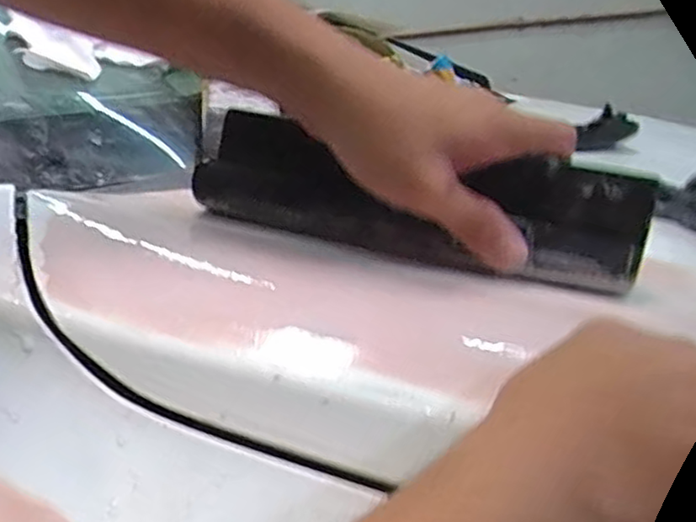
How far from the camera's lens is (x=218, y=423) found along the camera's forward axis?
0.26m

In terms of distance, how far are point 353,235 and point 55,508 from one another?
7.26 inches

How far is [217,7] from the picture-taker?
275 mm

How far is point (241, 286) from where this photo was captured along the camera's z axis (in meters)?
0.34

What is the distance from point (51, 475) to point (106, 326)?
63 mm

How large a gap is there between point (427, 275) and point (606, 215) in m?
0.09

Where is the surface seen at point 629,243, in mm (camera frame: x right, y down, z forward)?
(136, -8, 317)

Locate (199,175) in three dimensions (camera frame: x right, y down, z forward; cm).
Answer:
(-8.3, -4.8, 36.5)

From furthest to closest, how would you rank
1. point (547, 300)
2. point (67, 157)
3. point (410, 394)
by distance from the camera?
point (67, 157), point (547, 300), point (410, 394)

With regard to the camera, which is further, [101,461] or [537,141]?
[537,141]

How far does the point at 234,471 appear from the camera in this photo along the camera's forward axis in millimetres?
250

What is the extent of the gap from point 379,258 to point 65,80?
1.254 ft

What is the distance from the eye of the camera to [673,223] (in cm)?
44.4

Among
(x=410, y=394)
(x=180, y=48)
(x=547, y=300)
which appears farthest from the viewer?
(x=547, y=300)

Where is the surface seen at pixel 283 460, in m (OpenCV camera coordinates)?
(-0.025, 0.075, 0.248)

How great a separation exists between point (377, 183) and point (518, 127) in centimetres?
7.1

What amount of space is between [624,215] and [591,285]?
0.04 meters

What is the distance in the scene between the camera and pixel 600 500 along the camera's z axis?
0.604 ft

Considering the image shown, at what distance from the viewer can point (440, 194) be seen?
0.31 m

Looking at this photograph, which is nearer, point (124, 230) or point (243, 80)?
point (243, 80)

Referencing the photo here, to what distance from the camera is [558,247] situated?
12.74 inches

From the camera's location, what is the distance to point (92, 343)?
0.27 metres

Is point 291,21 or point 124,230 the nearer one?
point 291,21
